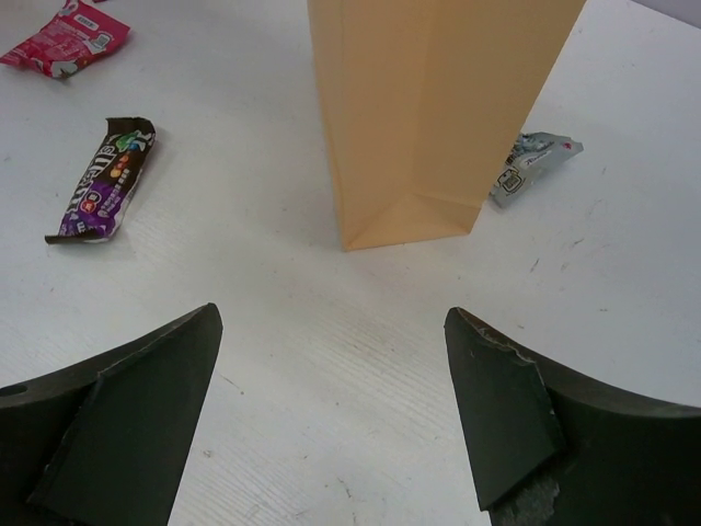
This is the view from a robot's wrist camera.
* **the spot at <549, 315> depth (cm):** 34
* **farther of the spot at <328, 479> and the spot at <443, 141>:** spot at <328, 479>
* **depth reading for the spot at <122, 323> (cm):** 34
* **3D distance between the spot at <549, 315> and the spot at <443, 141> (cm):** 18
